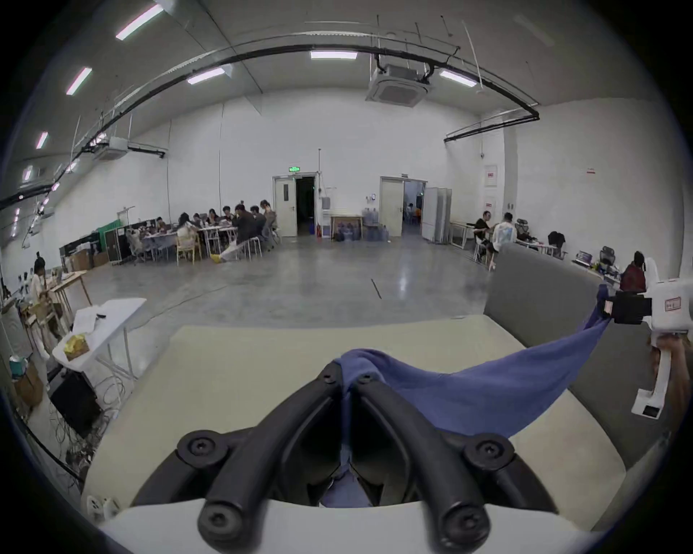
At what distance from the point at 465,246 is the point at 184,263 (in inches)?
326.05

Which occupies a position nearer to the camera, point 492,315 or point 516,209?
point 492,315

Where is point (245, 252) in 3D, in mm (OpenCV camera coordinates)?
(-2331, -599, 4376)

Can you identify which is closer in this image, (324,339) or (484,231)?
(324,339)

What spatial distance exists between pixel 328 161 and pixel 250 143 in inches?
106.56

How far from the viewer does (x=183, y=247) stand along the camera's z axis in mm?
3769

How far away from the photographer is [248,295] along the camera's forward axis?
2.521m

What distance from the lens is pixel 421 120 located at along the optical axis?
5.571 meters

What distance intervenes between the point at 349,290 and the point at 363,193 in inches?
185.80

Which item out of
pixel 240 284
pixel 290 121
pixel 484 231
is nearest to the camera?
pixel 240 284

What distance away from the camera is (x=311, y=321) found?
202.9cm

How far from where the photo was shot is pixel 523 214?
5.247 m

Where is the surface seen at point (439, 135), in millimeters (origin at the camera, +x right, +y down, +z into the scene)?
(3404, -5236, 5817)

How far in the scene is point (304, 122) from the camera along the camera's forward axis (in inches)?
208.95

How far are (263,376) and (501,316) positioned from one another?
4.340 feet

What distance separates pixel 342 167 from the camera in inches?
238.32

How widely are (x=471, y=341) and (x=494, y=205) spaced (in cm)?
770.8

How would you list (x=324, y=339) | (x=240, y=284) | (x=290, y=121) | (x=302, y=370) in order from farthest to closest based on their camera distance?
(x=290, y=121)
(x=240, y=284)
(x=324, y=339)
(x=302, y=370)

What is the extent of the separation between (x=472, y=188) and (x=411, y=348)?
27.522 feet

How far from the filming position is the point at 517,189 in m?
5.344

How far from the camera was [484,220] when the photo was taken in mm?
4196

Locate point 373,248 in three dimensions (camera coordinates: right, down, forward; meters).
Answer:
(0.695, -0.786, 5.340)
